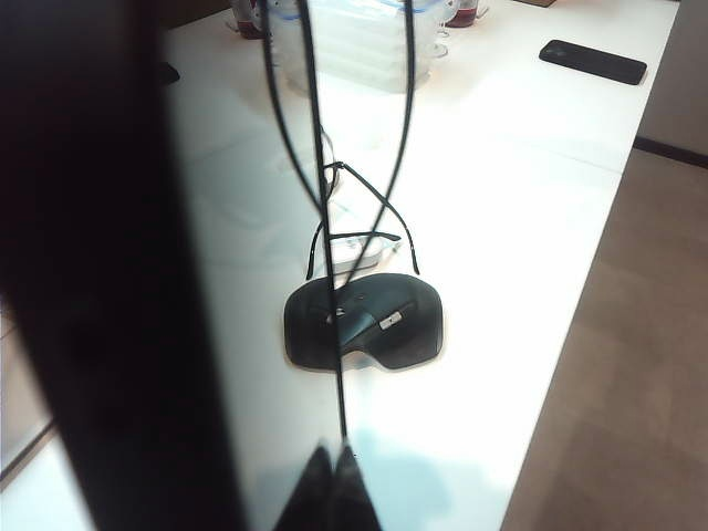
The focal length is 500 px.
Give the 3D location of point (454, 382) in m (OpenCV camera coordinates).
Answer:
(0.069, 0.088, 0.382)

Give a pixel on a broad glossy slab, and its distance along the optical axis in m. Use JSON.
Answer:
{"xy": [594, 62], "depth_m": 0.843}

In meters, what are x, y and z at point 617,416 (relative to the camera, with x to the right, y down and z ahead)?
(0.600, 0.353, 1.192)

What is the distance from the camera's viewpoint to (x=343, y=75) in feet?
2.449

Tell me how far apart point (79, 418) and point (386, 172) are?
0.388m

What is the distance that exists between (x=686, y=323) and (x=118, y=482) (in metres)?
1.530

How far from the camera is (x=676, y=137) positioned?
201.6 centimetres

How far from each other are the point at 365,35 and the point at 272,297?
0.432 metres

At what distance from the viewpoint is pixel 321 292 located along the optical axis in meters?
0.403

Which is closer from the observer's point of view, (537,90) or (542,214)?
(542,214)

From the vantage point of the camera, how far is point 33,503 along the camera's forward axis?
30.0cm

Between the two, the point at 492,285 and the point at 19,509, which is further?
the point at 492,285

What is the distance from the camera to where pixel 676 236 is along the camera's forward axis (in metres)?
1.697

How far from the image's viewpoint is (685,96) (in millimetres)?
1907

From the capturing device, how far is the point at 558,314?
0.440 m

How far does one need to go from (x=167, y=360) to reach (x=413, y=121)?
44.7 cm

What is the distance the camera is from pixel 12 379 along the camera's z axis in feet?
1.157

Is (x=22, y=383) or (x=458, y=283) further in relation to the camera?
(x=458, y=283)
